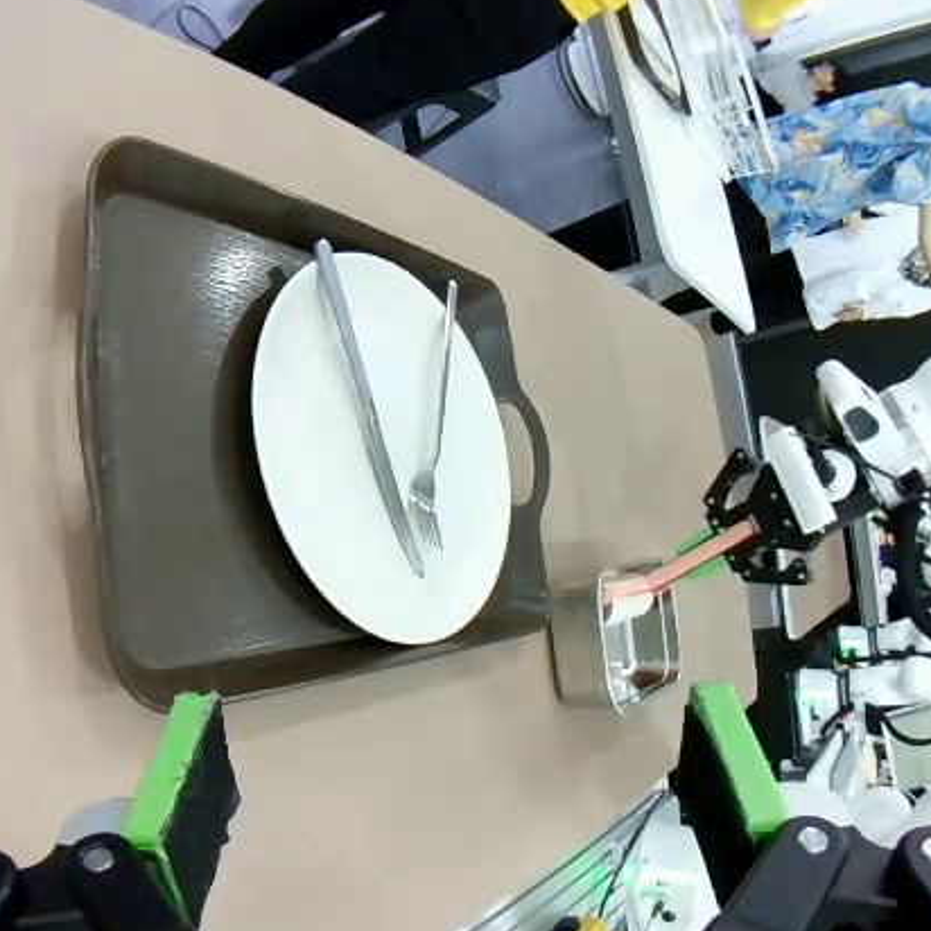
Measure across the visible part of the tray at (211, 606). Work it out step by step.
Real size ≈ 28.1 cm
Edge pixels: (284, 194), (342, 676)
Size in pixels = √((342 − 284)² + (676 − 194)²) = 485 px
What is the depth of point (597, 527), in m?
0.798
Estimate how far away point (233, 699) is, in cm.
37.9
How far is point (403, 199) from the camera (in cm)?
61.6
